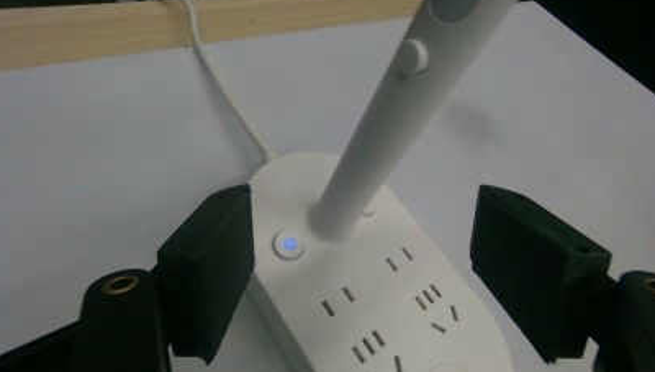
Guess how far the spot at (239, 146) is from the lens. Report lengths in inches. The depth is 9.5 inches.
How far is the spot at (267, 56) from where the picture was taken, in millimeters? Its depth is about 302 millimeters.
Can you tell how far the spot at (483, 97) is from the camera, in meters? That's 0.368 meters.
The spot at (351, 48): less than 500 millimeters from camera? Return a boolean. true
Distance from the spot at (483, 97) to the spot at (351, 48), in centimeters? approx 14.8 centimeters
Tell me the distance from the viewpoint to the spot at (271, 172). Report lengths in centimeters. The camera is 20.0 centimeters from the spot at (271, 172).
